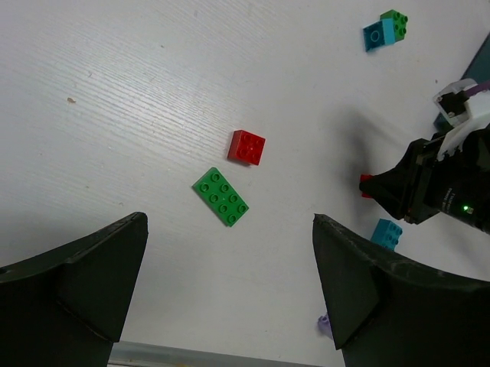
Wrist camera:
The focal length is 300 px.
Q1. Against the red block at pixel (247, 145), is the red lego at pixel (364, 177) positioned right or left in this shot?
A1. Right

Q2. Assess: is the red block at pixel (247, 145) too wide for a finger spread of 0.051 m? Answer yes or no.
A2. No

